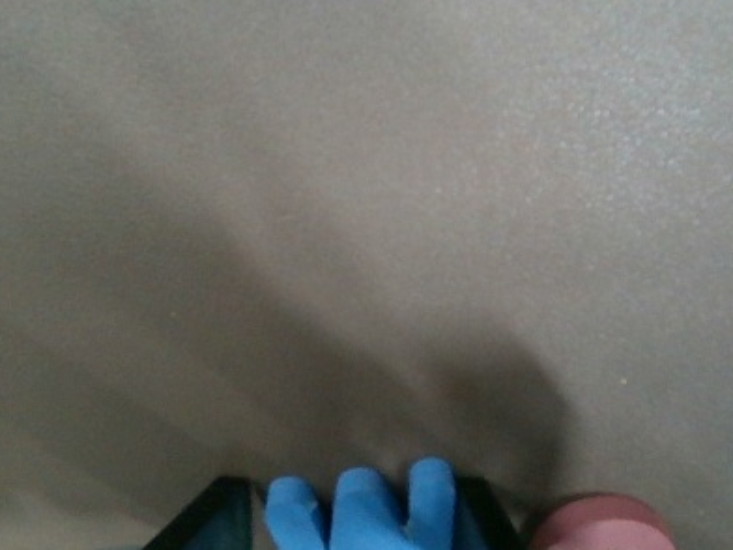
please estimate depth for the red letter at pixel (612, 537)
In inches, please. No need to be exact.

6in

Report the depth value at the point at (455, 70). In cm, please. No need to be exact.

12cm

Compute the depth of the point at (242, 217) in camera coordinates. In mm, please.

132mm

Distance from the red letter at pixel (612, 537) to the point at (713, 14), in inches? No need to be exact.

4in

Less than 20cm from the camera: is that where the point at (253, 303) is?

yes

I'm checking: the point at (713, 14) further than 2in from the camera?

yes

